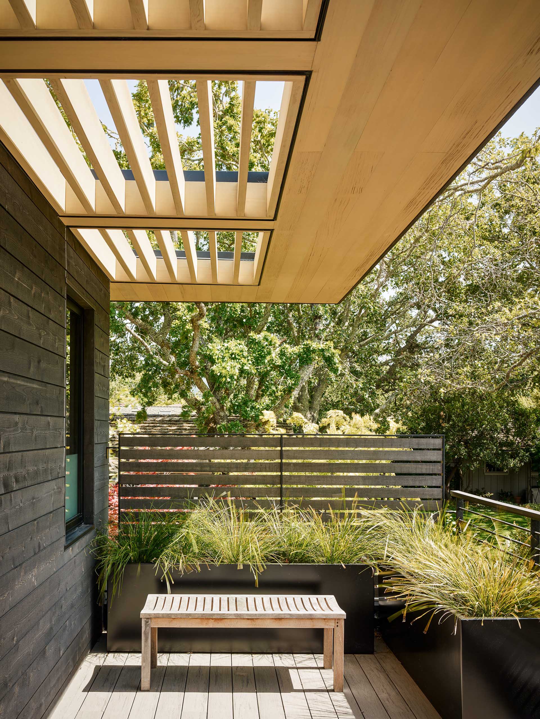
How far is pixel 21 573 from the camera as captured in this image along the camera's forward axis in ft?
7.35

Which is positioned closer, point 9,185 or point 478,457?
point 9,185

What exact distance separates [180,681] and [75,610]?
73 cm

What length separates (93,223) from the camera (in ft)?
9.62

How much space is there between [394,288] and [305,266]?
1003 cm

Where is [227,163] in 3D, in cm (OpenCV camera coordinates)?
(-75, -342, 930)

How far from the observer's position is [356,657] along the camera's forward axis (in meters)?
3.42

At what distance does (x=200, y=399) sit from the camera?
409 inches

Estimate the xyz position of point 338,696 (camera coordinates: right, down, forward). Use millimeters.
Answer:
(373, 1836, 2912)

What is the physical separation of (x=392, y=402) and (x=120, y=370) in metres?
6.54

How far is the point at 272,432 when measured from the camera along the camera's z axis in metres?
7.56

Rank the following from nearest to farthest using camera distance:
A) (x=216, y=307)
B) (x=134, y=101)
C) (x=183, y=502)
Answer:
(x=183, y=502) < (x=134, y=101) < (x=216, y=307)

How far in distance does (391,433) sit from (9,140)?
569 centimetres

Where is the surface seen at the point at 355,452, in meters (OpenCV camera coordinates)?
(0.85, 0.93, 5.32)

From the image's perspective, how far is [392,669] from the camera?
3.25 meters

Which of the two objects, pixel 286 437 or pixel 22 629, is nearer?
pixel 22 629

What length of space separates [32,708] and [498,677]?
2.12 meters

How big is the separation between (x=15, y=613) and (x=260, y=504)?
322 centimetres

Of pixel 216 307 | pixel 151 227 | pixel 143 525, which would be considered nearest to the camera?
pixel 151 227

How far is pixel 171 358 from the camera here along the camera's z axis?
10195mm

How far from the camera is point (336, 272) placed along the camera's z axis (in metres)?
3.79

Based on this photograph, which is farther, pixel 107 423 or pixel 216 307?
pixel 216 307

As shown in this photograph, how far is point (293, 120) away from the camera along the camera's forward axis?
192cm
